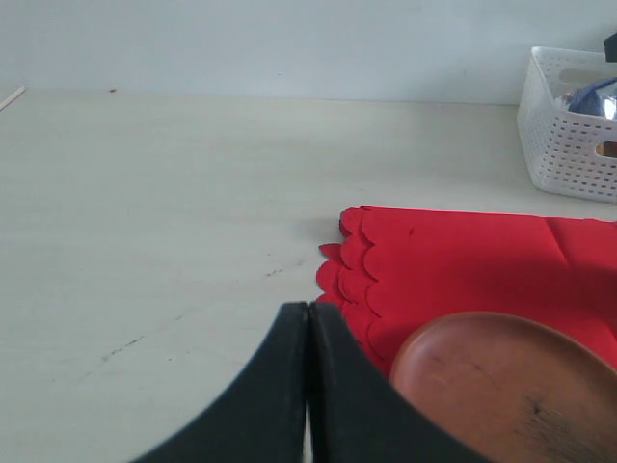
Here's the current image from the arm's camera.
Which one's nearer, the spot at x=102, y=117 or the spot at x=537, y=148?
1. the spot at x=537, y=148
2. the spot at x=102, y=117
1

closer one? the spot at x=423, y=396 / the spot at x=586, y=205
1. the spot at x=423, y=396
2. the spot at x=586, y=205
1

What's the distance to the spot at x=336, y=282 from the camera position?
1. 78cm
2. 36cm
2

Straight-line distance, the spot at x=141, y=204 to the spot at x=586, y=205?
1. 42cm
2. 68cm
1

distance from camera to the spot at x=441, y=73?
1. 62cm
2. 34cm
1

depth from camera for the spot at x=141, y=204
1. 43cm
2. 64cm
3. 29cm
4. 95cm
1

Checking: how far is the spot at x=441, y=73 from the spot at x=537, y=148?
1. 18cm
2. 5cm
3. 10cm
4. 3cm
1

